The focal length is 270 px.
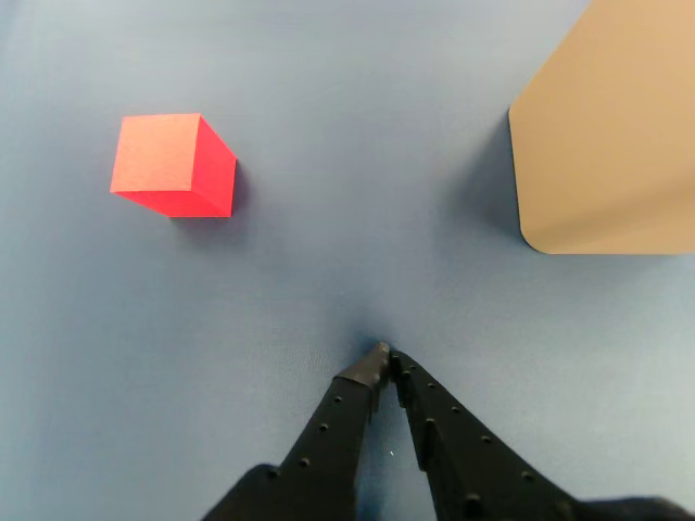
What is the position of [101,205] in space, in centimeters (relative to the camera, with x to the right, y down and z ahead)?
(-15.2, -3.5, 17.0)

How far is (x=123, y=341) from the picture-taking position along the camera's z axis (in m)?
0.157

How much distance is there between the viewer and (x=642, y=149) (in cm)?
8.6

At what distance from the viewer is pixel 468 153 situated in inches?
6.36

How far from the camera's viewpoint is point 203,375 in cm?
15.3

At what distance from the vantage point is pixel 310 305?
0.507ft

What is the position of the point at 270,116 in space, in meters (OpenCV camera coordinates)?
(-0.044, -0.092, 0.172)

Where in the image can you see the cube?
(175,165)

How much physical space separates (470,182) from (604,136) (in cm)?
6.4

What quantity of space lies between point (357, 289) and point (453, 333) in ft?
0.190

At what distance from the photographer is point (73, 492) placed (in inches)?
5.79

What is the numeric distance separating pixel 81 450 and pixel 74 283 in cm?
9.7

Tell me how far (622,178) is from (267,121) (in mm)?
177

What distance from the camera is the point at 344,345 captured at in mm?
151

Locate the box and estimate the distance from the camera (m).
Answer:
[608, 152], 0.098 m

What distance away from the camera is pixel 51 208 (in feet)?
0.562
